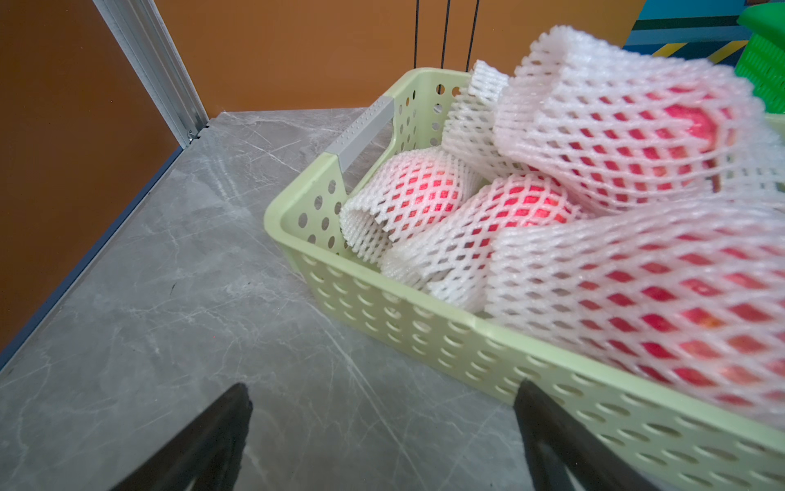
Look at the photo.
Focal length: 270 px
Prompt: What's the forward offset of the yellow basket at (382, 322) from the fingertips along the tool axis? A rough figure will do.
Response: about 4 centimeters

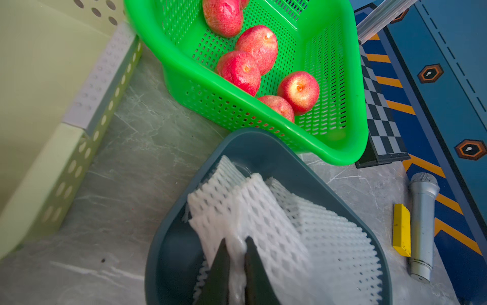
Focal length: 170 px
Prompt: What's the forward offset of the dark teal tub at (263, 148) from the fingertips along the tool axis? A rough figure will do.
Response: about 10 centimeters

